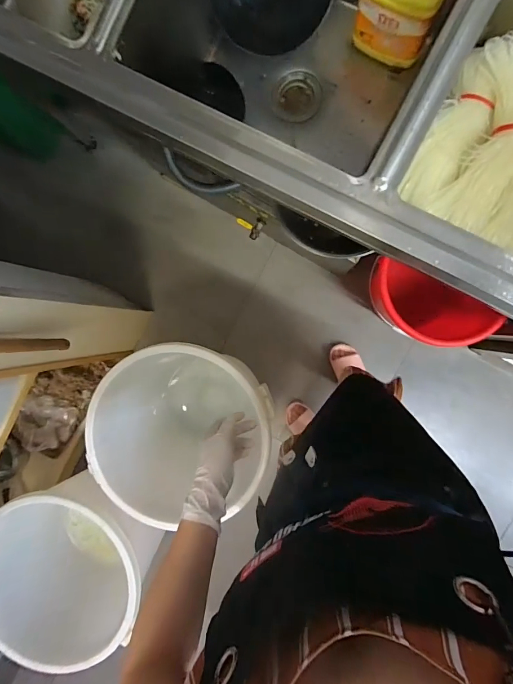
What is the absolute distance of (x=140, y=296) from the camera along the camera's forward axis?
56.59 inches

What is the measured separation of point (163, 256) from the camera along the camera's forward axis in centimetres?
134.4

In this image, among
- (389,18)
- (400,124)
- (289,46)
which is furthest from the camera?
(289,46)

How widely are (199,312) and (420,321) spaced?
2.492 feet

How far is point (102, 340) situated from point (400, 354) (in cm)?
99.6

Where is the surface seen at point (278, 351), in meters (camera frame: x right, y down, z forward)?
(0.082, 0.035, 1.372)

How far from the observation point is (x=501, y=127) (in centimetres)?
69.3

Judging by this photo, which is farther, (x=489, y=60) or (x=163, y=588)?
(x=489, y=60)

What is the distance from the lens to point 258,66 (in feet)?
2.68

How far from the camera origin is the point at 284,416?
133.5cm

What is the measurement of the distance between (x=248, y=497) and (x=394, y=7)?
1029mm

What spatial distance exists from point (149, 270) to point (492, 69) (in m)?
1.13

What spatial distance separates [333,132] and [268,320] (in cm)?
69.7

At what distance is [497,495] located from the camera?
4.189 ft

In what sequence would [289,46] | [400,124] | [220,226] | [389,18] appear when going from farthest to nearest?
[220,226]
[289,46]
[389,18]
[400,124]

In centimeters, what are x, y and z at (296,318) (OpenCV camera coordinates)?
(15.2, -8.8, 136.1)

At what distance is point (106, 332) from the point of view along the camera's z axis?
1.10 m

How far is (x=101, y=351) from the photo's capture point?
3.623 ft

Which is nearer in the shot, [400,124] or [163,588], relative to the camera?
[163,588]

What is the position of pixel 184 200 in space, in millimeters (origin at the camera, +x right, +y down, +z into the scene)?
(-253, -499, 1271)

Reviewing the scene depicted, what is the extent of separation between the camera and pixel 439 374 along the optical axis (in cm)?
127.7

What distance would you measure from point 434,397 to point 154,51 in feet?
4.20

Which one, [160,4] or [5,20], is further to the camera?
[160,4]
